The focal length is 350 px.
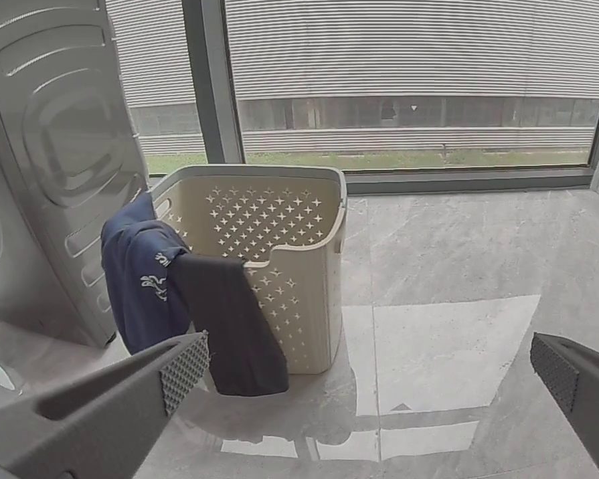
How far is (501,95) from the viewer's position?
102.0 cm

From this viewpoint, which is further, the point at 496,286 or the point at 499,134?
the point at 499,134

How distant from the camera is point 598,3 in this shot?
2.408 feet

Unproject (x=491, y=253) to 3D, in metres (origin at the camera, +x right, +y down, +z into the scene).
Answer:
(0.546, 0.059, 0.913)

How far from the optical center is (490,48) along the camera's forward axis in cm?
92.4

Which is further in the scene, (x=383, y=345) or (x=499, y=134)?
(x=499, y=134)

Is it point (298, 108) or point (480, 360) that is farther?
point (298, 108)

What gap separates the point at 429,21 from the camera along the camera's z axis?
90.2cm

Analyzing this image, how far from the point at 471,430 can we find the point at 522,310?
0.34 meters

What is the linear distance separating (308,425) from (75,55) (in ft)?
2.79

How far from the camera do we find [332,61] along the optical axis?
3.390 feet

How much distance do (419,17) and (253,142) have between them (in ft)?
2.41

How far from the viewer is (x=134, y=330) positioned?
1.949 ft

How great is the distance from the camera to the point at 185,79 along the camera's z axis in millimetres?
1098

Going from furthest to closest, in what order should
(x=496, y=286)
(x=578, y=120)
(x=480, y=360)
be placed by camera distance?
(x=578, y=120) > (x=496, y=286) > (x=480, y=360)

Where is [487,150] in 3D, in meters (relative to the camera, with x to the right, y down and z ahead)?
(0.713, -0.320, 1.162)

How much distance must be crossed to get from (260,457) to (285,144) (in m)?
0.98

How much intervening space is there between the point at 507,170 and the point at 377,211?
561mm

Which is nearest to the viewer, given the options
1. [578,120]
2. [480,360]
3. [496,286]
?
[480,360]

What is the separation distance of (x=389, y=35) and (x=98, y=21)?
83.8 cm

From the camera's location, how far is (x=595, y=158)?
1.08m

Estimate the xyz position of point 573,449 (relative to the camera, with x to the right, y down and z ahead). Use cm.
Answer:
(46.0, 41.0, 47.2)

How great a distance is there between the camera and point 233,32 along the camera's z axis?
1.01 m
